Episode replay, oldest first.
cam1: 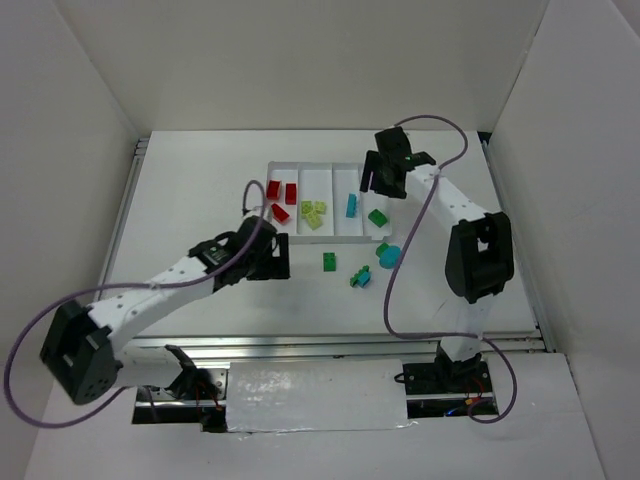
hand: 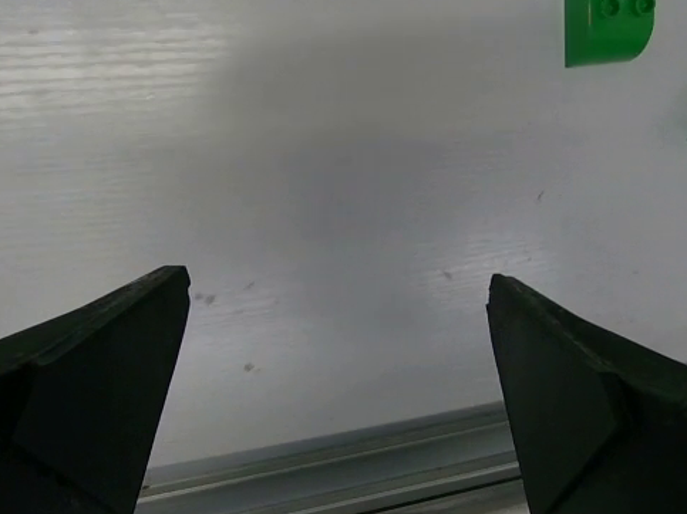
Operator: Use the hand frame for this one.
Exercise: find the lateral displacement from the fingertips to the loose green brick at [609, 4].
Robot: right 4.4 inches
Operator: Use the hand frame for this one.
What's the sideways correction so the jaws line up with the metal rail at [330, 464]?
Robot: left 0.3 inches
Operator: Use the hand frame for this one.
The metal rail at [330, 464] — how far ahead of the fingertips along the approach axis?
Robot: 0.2 inches
